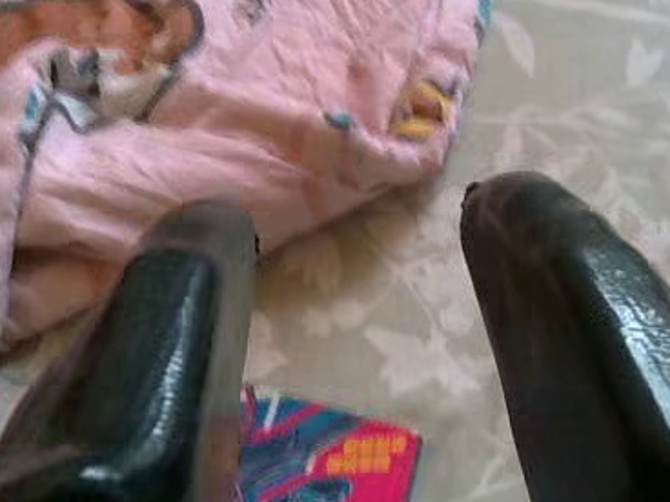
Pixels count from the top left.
> Camera-wise, the surface at (476, 162) or the surface at (366, 137), which is closer?
(A) the surface at (476, 162) (B) the surface at (366, 137)
B
> Determine whether the surface at (623, 160) is positioned at a distance of less than 90 centimeters from the camera.
(A) Yes (B) No
A
> Which has the larger distance to the camera, the surface at (619, 297) or the surface at (461, 348)?
(A) the surface at (619, 297) (B) the surface at (461, 348)
B
> Does the surface at (75, 284) lie beyond 70 centimeters of the camera?
(A) Yes (B) No
B
